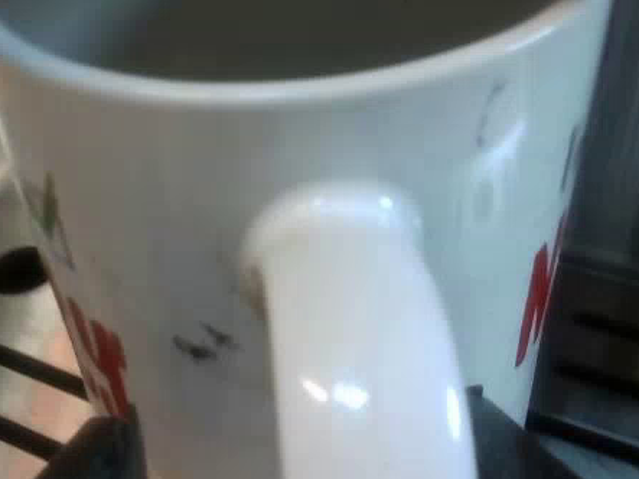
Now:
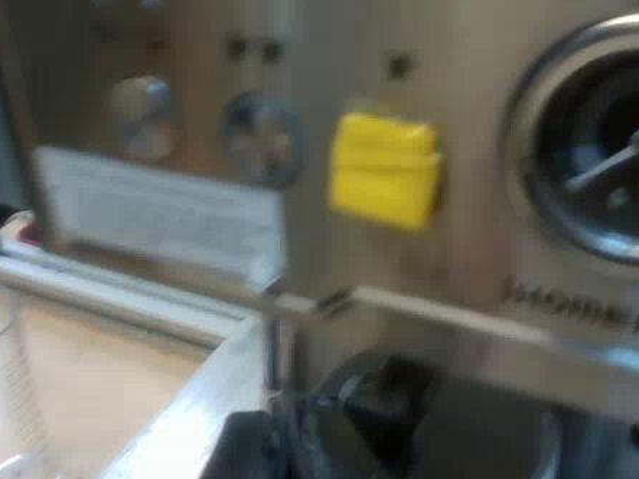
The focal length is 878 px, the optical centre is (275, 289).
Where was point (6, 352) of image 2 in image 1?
out of view
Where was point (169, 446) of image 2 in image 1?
out of view
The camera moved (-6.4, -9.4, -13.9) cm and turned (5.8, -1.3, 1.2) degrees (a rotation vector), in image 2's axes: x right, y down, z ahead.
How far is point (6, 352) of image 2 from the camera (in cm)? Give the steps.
Match in image 1: out of view, so can't triangulate
Depth ≈ 42.6 cm
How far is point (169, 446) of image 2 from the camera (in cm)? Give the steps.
Match in image 1: out of view, so can't triangulate
Depth ≈ 43.0 cm
